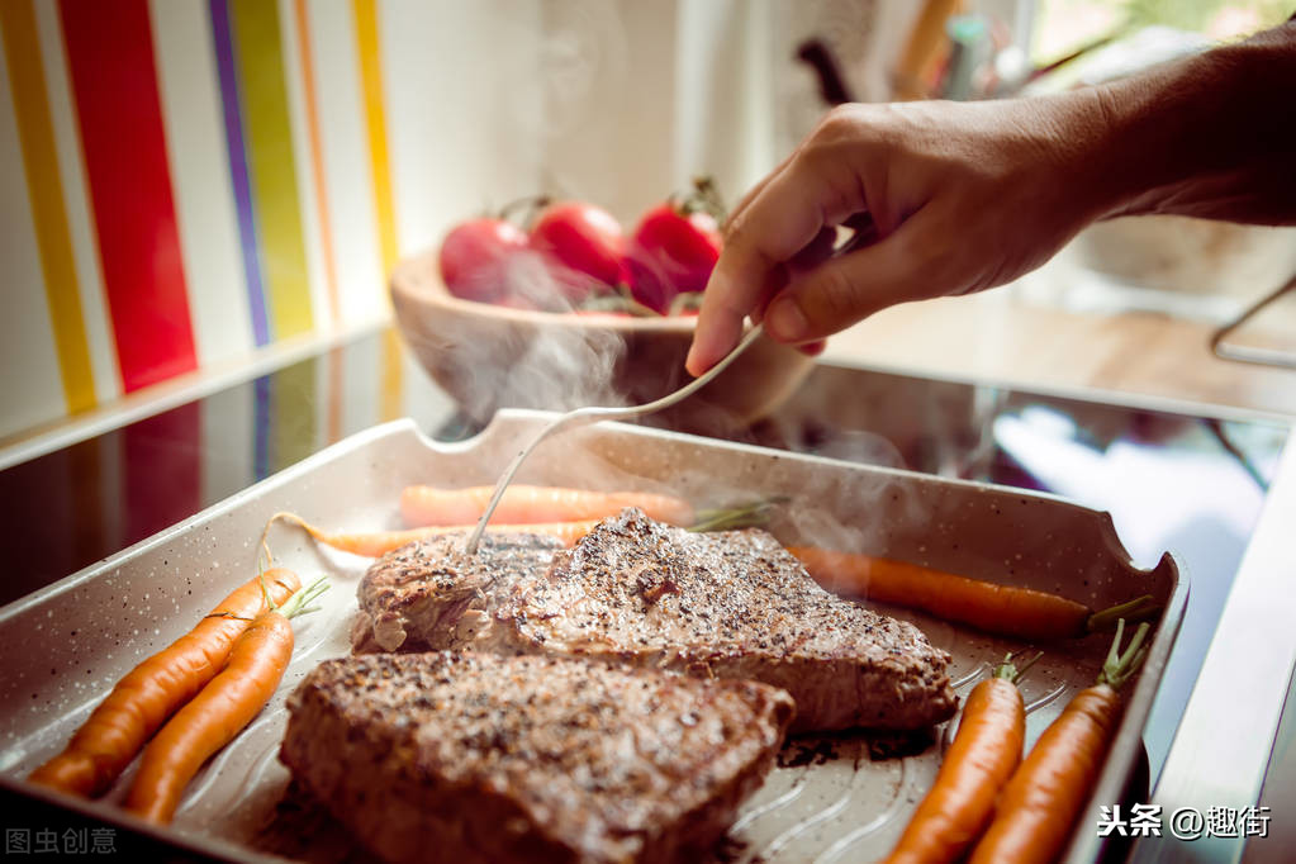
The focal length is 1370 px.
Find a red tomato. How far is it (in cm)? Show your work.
Location: (672, 255)
Endpoints: (641, 302), (699, 212)
Apparent size = sqrt((699 - 641)^2 + (302 - 212)^2) = 107 px
True size: about 4.9 cm
Depth = focal length * true size / apparent size = 1370 * 4.9 / 107 = 62.7 cm
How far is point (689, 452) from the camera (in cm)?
49.6
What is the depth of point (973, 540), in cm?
46.0
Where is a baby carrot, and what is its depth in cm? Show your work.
Location: (962, 596)
Endpoints: (791, 550), (1153, 612)
Apparent size = sqrt((1153 - 791)^2 + (612 - 550)^2) = 367 px
True size: about 11.9 cm
Depth = focal length * true size / apparent size = 1370 * 11.9 / 367 = 44.4 cm
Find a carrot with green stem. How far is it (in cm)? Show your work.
Location: (550, 530)
Endpoints: (262, 541), (768, 518)
Apparent size = sqrt((768 - 262)^2 + (541 - 518)^2) = 507 px
True size: about 17.4 cm
Depth = focal length * true size / apparent size = 1370 * 17.4 / 507 = 47.0 cm
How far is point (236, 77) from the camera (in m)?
0.621
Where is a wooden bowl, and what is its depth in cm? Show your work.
Location: (578, 356)
Endpoints: (399, 326), (788, 395)
Apparent size = sqrt((788 - 399)^2 + (395 - 326)^2) = 395 px
True size: about 16.1 cm
Depth = focal length * true size / apparent size = 1370 * 16.1 / 395 = 55.8 cm
